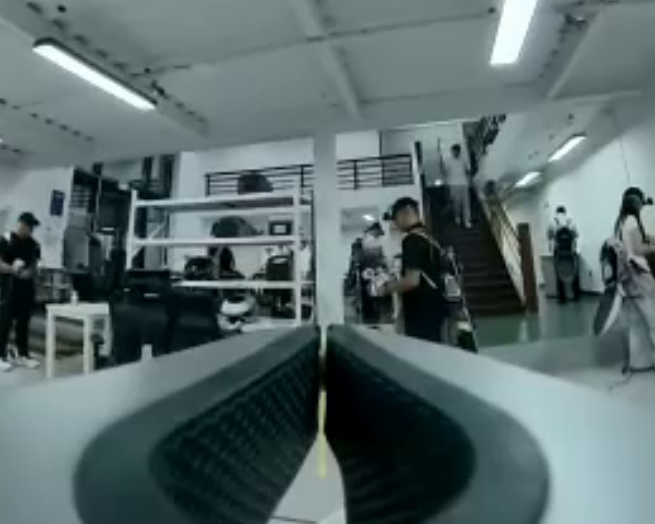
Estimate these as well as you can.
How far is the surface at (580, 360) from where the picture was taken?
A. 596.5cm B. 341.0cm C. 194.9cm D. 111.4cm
B
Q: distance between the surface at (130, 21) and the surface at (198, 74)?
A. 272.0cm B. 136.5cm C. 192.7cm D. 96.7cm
D
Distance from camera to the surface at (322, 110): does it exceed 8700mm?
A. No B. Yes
A
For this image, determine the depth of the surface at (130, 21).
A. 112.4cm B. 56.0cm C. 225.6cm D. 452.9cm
C
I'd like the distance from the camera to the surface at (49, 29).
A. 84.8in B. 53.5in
A
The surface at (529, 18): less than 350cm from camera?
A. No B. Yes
B
